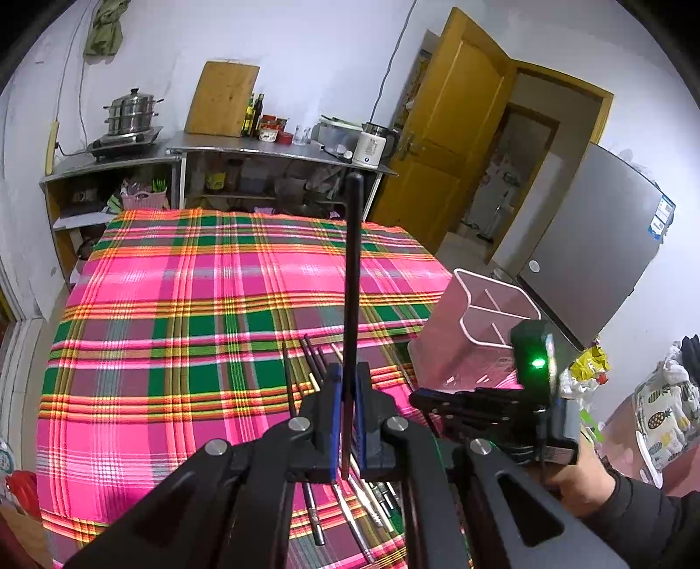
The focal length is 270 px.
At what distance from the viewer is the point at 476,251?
3136 millimetres

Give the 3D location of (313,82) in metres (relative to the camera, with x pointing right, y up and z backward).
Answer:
(-0.186, 1.280, -1.185)

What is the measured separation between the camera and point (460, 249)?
293.8 cm

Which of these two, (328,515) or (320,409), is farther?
(328,515)

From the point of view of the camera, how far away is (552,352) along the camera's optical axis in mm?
144

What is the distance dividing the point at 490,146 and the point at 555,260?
8.484 ft

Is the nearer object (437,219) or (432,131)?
(432,131)

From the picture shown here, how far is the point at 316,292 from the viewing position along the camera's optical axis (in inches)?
16.07

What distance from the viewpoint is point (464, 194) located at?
6.192ft

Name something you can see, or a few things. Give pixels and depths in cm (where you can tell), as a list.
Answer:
- black chopstick (353, 272)
- wooden door (455, 127): 138.5 cm
- metal counter (263, 147): 108.5 cm
- steamer pot (131, 112)
- grey fridge (595, 263)

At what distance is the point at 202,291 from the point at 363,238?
15.64 inches

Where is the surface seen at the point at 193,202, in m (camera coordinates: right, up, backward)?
(-0.855, 0.550, -1.265)

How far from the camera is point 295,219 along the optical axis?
59.8cm

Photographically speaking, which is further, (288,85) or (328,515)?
(288,85)

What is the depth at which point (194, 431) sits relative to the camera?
0.678 feet

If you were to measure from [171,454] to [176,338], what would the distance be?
0.14 metres

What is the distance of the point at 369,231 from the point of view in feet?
2.17

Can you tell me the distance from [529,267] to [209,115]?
177.3cm
